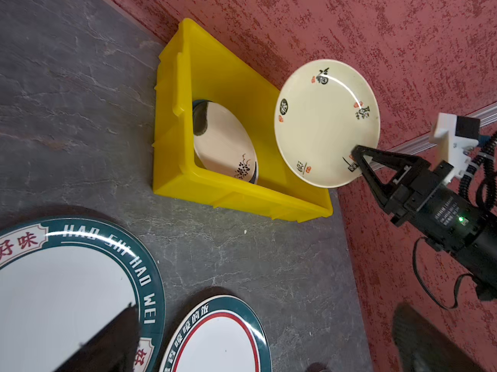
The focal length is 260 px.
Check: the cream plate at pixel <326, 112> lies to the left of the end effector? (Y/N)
N.

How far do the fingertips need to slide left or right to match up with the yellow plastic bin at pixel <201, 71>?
Left by 11.5 centimeters.

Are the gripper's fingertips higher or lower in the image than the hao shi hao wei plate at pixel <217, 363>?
Higher.

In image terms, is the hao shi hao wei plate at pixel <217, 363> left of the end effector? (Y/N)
Y.

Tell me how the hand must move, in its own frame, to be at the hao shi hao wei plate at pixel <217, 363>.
Left by 6.3 centimeters, down by 26.6 centimeters, forward by 12.8 centimeters.

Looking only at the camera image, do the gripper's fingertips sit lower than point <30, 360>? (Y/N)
N.

